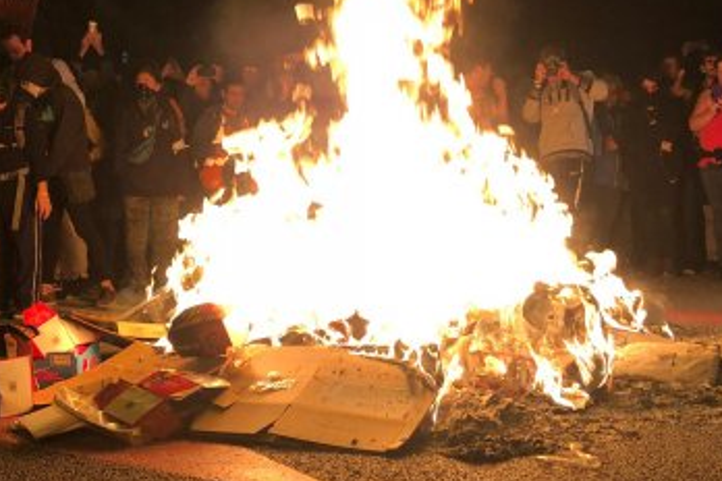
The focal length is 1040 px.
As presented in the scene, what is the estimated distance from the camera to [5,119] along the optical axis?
342 inches

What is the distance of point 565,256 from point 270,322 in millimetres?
1986

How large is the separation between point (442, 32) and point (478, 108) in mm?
2149

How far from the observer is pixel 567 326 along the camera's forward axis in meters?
5.83

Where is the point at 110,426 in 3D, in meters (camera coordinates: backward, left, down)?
(-5.08, 1.20, 0.89)

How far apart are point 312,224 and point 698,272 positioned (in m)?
5.00

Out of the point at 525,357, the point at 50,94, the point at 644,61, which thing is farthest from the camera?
the point at 644,61

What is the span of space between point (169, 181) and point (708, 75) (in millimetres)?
5374

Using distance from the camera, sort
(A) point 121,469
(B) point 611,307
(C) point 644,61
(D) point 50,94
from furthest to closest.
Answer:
(C) point 644,61 → (D) point 50,94 → (B) point 611,307 → (A) point 121,469

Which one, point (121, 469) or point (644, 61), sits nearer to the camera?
point (121, 469)

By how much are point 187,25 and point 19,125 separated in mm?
11950

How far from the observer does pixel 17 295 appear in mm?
8911

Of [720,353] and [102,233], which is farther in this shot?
[102,233]

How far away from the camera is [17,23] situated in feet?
57.3

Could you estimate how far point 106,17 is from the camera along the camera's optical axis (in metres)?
23.1

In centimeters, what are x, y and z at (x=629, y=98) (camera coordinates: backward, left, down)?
(-1074, -279, -148)

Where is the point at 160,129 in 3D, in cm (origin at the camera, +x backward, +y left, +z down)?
(-967, 186, -103)

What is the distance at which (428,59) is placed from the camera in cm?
791

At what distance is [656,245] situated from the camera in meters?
10.7

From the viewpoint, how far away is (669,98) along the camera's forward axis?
10.5 meters

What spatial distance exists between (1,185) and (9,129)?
1.55ft

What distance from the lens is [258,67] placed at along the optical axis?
1072 cm

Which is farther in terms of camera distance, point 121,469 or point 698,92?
point 698,92
